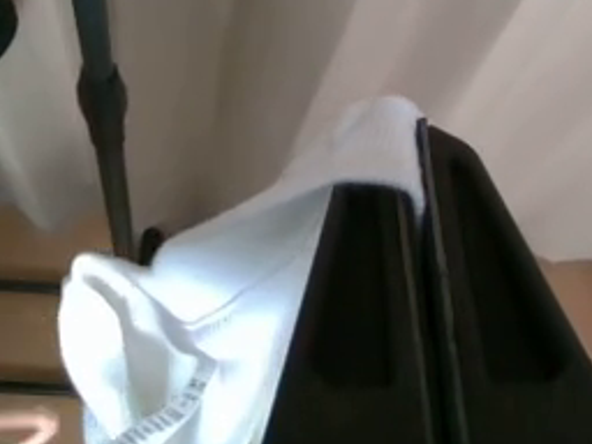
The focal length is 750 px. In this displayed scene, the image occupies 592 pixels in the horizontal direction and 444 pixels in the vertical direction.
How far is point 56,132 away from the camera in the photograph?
3.592 ft

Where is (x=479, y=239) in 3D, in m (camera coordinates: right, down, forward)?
(0.026, 0.002, 0.104)

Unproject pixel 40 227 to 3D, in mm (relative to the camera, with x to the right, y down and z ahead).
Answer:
(-439, 8, 1345)

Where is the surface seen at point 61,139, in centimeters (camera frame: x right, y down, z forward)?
(-33.7, -12.1, 111.8)

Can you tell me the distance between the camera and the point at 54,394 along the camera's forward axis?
4.074 feet

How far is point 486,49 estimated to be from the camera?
776 millimetres

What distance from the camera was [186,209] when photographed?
1360 mm

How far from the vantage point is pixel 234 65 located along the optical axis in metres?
0.95

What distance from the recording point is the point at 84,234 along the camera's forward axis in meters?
1.36

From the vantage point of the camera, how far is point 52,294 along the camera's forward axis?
4.268 ft

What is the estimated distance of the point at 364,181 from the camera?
0.11 metres

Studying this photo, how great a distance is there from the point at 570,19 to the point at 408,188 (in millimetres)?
734

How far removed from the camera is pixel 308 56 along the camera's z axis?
83.2 centimetres
